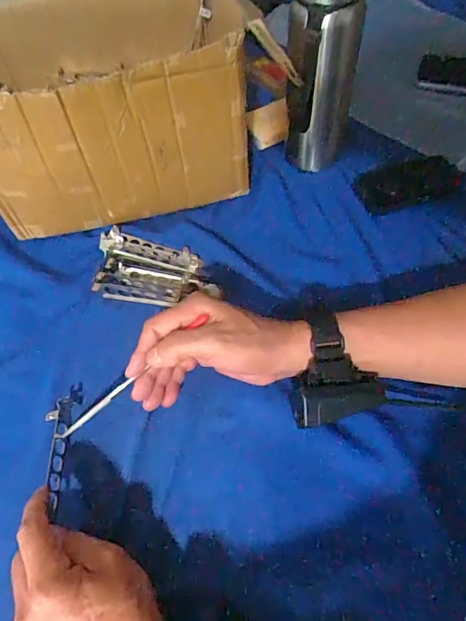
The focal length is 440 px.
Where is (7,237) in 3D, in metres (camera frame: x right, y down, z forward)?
(-0.279, -0.090, 0.524)

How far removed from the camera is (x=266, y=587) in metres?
0.344

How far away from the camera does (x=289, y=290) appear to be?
469mm

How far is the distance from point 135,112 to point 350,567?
0.424 metres

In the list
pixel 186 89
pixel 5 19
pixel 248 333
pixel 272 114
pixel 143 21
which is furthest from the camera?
pixel 272 114

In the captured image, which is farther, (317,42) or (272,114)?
(272,114)

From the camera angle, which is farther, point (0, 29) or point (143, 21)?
point (143, 21)

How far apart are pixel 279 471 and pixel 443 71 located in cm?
59.9

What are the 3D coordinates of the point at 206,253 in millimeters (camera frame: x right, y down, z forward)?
(-30, -65, 491)

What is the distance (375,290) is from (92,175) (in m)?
0.321

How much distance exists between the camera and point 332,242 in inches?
19.39

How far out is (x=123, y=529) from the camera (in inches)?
14.02

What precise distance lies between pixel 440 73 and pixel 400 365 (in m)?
0.480

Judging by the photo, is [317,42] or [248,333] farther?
[317,42]

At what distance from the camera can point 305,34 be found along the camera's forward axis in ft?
1.331

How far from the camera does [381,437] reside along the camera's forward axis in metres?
0.377

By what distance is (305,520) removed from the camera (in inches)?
14.31

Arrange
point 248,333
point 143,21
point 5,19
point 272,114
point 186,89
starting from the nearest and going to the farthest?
point 248,333 → point 186,89 → point 5,19 → point 143,21 → point 272,114

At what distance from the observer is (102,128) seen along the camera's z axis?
39.4cm

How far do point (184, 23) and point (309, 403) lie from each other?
487 millimetres

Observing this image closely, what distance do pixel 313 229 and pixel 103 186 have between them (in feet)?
0.788

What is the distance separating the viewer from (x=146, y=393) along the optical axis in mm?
375

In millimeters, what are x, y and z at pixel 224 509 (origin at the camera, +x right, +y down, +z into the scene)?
(-8, 160, 366)
